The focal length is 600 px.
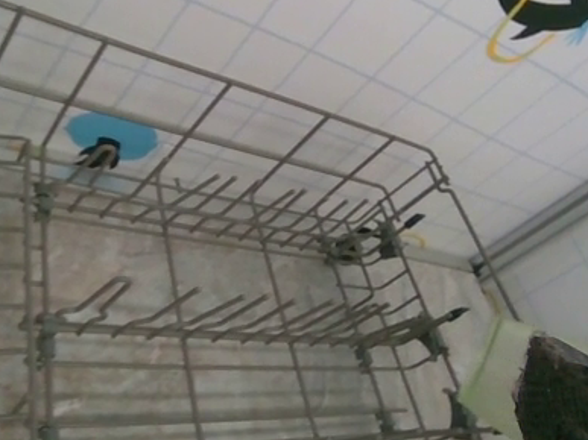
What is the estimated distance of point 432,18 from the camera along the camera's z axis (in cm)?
53.2

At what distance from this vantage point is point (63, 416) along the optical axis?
0.404 metres

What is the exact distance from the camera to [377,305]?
0.653 meters

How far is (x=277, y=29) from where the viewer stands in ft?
1.627

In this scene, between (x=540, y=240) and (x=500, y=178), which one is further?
(x=540, y=240)

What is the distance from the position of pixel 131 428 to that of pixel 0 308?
0.417 ft

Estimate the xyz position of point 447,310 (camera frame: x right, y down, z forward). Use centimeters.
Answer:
(19.4, 11.4, 80.1)

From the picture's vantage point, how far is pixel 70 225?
49.2 centimetres

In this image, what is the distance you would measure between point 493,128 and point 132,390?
19.12 inches

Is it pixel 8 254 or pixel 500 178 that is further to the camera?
pixel 500 178

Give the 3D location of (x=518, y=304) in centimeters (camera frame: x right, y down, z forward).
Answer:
(32.6, 12.1, 92.4)

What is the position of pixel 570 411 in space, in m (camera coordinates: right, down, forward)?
(0.038, 0.026, 0.089)

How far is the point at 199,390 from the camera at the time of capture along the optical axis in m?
0.487

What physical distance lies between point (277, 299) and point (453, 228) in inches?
15.04

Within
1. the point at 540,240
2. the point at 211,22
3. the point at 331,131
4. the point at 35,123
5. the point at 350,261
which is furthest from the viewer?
the point at 540,240

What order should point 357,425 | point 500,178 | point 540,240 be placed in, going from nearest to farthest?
1. point 357,425
2. point 500,178
3. point 540,240

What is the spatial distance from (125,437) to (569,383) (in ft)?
1.293

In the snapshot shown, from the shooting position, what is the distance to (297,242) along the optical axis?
67.5 cm

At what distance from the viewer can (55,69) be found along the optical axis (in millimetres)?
465

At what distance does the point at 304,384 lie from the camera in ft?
1.754

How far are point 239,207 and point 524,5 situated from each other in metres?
0.339

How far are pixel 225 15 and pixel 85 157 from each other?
0.660 feet

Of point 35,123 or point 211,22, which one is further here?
point 35,123
